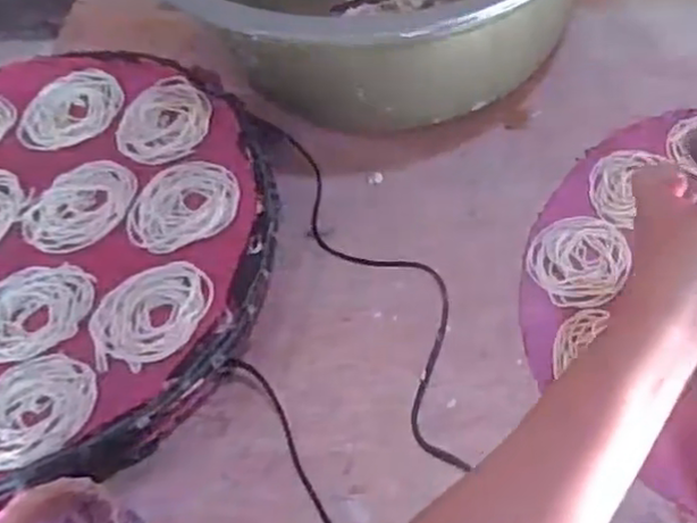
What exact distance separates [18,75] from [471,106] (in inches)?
15.44

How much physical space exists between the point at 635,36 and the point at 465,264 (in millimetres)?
293

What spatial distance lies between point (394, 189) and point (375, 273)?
0.081m

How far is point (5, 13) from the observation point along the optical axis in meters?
1.092

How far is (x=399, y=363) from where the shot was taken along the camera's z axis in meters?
0.562

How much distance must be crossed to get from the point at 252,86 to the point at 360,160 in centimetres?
12.9

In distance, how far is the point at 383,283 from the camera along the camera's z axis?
59.2 cm

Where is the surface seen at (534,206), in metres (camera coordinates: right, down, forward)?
(0.153, -0.045, 0.600)

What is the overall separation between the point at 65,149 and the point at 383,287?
28.3 cm

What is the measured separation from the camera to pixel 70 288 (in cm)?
59.7

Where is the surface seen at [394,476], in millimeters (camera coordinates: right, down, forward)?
(36, 138, 525)

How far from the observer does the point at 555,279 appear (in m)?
0.564

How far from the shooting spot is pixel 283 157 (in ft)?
2.158

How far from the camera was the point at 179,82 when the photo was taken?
0.667 meters

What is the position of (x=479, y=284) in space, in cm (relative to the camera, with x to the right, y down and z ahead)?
(10.3, 1.7, 57.6)

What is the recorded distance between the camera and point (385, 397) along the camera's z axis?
1.816 ft

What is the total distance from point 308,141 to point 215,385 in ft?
0.731

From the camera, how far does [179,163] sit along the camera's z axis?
24.75 inches
